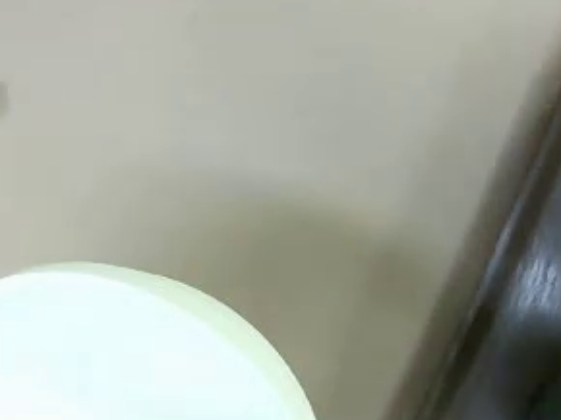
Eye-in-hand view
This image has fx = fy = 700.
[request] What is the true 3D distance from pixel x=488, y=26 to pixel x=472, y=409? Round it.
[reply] 17 centimeters
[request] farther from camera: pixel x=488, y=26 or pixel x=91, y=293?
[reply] Pixel x=488, y=26
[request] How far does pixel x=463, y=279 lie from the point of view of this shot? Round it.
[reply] 30 centimeters
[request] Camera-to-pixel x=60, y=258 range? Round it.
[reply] 32 centimeters
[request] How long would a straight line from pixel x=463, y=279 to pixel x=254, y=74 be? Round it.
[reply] 13 centimeters
